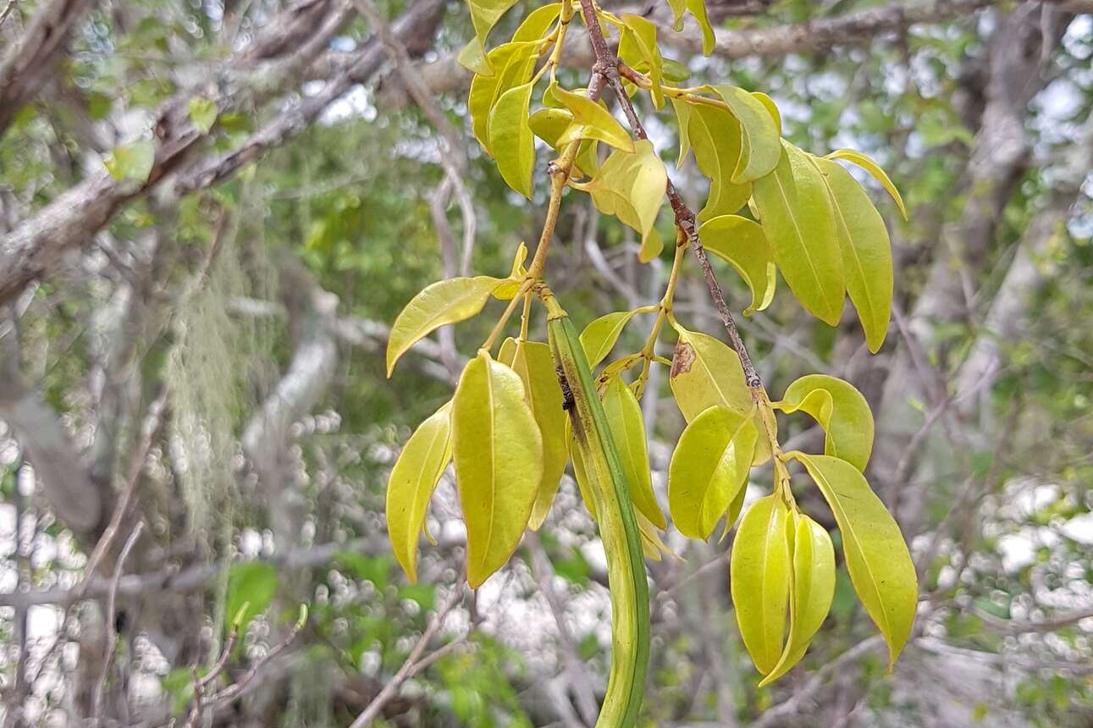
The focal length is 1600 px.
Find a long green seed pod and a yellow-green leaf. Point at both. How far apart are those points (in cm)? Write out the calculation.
Long green seed pod: pixel (610, 709), depth ~ 40.6 cm
Yellow-green leaf: pixel (493, 461), depth ~ 42.4 cm
Gap across the image ~ 6.9 cm
Depth gap = 42.4 - 40.6 = 1.8 cm
Distance = sqrt(gap across the image**2 + depth gap**2) = sqrt(6.9**2 + 1.8**2) = 7.1 cm
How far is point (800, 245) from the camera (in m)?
0.454
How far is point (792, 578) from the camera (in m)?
0.442
